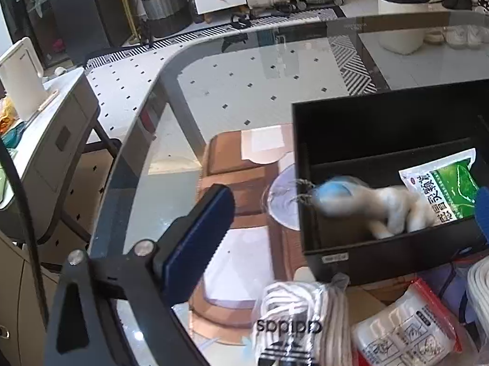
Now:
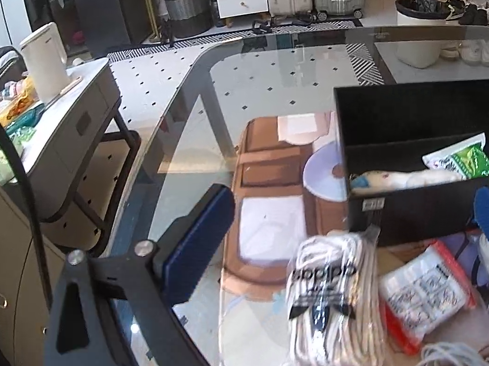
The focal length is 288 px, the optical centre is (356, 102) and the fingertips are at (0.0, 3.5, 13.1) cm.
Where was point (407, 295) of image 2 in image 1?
[383, 345]
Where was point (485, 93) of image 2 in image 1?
[472, 97]
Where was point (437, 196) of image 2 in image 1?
[410, 244]
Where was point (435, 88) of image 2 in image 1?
[413, 96]
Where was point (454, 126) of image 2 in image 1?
[436, 134]
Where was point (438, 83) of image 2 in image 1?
[417, 89]
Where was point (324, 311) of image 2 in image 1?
out of view
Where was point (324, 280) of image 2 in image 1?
[289, 335]
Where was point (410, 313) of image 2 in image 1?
[388, 364]
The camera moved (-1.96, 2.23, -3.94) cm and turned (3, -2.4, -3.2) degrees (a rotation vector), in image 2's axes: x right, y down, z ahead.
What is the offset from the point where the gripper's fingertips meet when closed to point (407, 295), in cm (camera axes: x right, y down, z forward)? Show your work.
Match in image 1: (383, 345)
Lens distortion: too large to triangulate
Depth ≈ 14.9 cm
Right of the camera ≈ 3.2 cm
Down from the camera ≈ 12.1 cm
Offset = (right, down, depth) - fingertips = (3.2, 12.1, 14.9) - (0.0, 3.5, 13.1) = (3.2, 8.6, 1.8) cm
Between the fingers? no
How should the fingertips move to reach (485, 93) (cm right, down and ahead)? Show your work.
Match in image 1: (472, 97)
Lens distortion: small
Corrected for the turn = (472, 97) rotated by (-3, 2.4, 3.2) degrees = (486, 119)
Parallax in y = 119 - 93 = 26 px
Pixels from centre = 119 - 102 = 17 px
Depth = (focal length · move down - pixels from centre · move ahead) / parallax = (288 · 2.23 - 17 · (-3.94)) / 26 = (642.24 - (-66.98)) / 26 = 709.22 / 26 = 27.3 cm
Right of the camera ≈ 13.2 cm
Down from the camera ≈ -0.9 cm
Offset = (right, down, depth) - fingertips = (13.2, -0.9, 27.3) - (0.0, 3.5, 13.1) = (13.2, -4.4, 14.2) cm
Between the fingers? no
